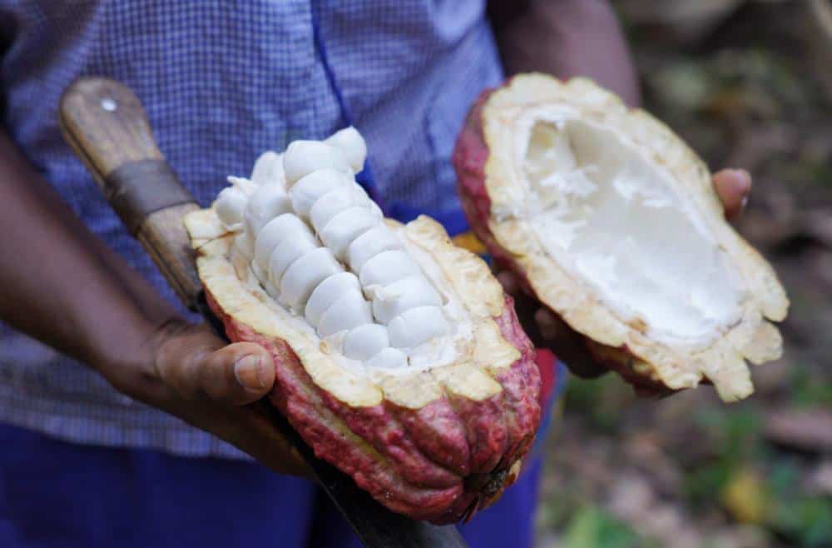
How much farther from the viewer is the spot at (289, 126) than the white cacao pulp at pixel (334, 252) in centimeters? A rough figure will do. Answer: 10 cm farther.
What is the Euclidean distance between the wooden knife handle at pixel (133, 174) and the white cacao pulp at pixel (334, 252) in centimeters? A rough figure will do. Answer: Estimated: 10 cm.
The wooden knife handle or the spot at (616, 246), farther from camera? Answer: My answer is the spot at (616, 246).
